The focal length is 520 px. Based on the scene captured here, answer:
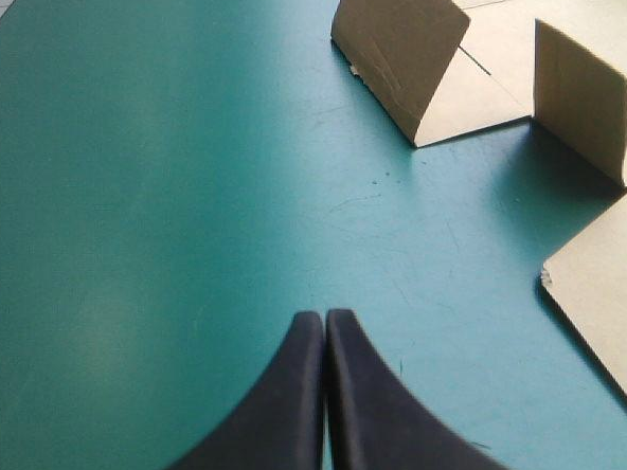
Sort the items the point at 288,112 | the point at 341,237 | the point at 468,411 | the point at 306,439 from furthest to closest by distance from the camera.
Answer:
the point at 288,112 → the point at 341,237 → the point at 468,411 → the point at 306,439

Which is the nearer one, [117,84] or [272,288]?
[272,288]

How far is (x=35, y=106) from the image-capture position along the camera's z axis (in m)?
0.441

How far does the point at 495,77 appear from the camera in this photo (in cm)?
44.9

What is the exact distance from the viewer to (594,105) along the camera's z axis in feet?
1.127

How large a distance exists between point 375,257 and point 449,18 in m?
0.171

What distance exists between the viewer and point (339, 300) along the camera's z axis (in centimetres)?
31.0

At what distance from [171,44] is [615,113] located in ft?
1.262

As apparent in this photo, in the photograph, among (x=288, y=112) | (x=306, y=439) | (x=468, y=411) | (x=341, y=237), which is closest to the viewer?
(x=306, y=439)

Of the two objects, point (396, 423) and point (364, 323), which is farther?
point (364, 323)

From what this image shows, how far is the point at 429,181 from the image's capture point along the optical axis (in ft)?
1.216

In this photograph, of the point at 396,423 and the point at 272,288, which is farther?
the point at 272,288

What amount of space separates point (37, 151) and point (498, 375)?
1.176ft

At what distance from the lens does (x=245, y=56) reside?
48.4 centimetres

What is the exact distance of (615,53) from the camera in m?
0.467

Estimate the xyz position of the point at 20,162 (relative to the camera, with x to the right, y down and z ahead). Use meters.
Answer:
(-0.219, -0.055, 0.396)

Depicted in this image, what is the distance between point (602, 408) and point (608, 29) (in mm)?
389

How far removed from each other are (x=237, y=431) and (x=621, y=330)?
0.284 m

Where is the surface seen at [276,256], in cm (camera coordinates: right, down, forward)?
(-2.3, 1.4, 33.1)

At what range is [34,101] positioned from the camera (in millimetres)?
445

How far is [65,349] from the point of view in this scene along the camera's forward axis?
0.295m

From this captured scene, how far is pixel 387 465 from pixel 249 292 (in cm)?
25.6

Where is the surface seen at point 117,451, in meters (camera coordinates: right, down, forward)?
(-0.094, 0.104, 0.260)
